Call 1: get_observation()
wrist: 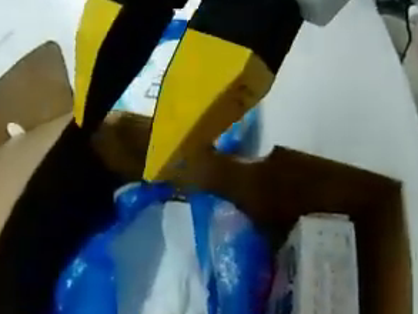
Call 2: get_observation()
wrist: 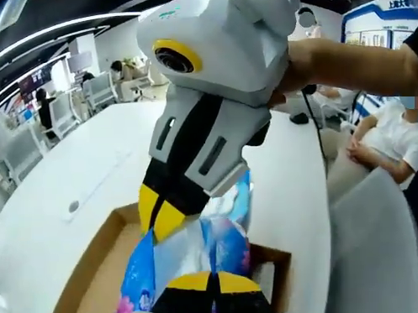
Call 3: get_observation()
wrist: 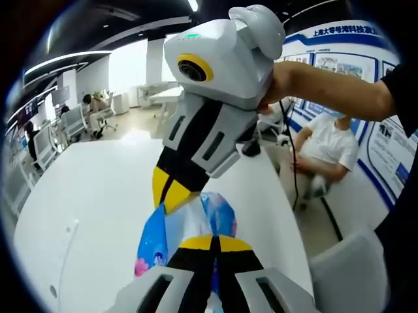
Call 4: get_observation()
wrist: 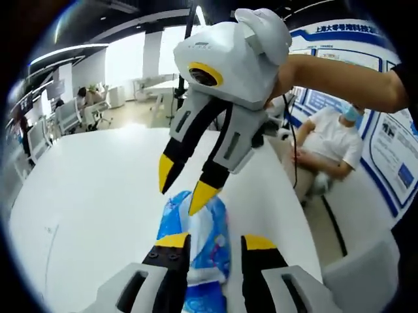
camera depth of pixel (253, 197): 28.6cm.
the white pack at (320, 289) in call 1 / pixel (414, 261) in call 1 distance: 13.3cm.
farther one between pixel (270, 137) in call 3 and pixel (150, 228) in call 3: Pixel (270, 137) in call 3.
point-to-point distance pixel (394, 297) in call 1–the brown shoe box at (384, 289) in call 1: 0.9cm.
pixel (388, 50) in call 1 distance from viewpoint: 36.9cm.
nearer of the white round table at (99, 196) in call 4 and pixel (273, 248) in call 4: Pixel (273, 248) in call 4.
